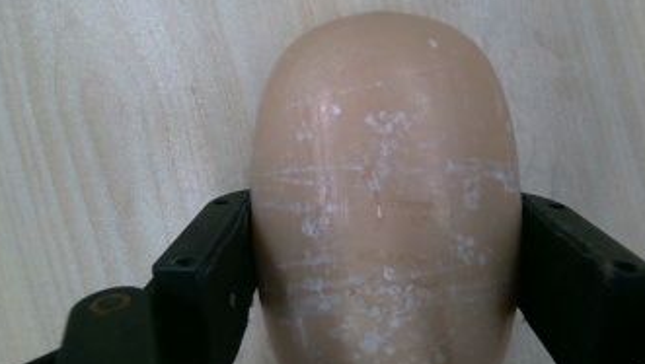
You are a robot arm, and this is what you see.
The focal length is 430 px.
Estimate how far from the lens the spot at [560, 244] is. Measure in centimetres. Roughly is fine. 7
The spot at [404, 331] further away than the spot at [610, 182]? no
In terms of depth, which comes first from the camera: the spot at [178, 314] or the spot at [636, 146]? spot at [178, 314]
How much is the distance from the spot at [178, 314] to the spot at [610, 182] (centimetres)? Roughly is fine. 11
